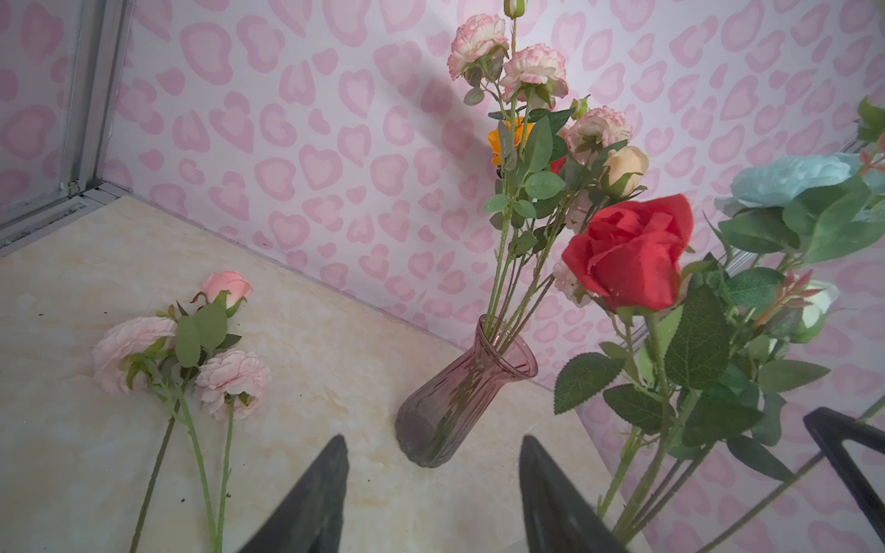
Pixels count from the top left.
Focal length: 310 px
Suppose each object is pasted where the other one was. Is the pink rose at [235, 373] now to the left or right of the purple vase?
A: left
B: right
B: right
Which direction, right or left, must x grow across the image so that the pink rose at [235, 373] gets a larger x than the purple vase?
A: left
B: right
A: left
